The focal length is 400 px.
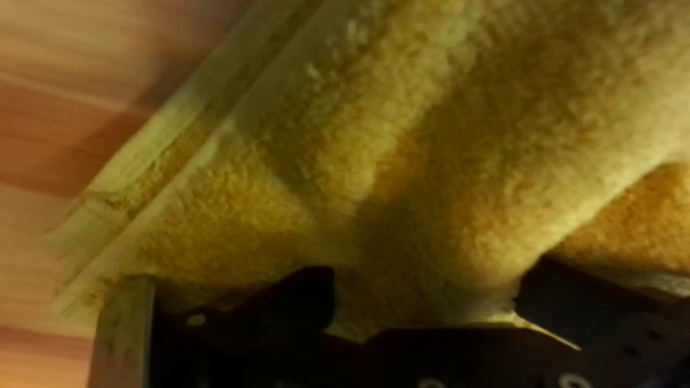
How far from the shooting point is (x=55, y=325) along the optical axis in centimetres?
13.7

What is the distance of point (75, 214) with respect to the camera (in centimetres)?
10.8

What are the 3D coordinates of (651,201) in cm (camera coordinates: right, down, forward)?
(8.3, 0.2, 10.7)

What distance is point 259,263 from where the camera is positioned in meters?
0.118

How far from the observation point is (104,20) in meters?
0.090

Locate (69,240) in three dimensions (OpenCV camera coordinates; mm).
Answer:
(-78, 13, 112)

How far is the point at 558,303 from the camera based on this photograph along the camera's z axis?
11.0cm

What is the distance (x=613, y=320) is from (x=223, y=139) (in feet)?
0.354

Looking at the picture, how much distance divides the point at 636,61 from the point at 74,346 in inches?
7.43

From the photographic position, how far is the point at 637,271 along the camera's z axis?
0.114 metres

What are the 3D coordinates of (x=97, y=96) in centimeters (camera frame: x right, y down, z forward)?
(-6.1, -2.5, 9.9)

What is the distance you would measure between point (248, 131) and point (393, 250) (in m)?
0.053

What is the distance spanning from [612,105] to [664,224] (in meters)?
0.045

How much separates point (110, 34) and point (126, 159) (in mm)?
30

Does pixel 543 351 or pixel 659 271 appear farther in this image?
pixel 659 271

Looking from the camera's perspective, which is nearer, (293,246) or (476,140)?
(476,140)

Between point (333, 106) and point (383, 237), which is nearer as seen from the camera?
point (333, 106)

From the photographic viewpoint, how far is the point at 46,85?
0.097 meters

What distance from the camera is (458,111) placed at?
96 mm

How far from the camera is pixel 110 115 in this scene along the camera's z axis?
10.1 centimetres
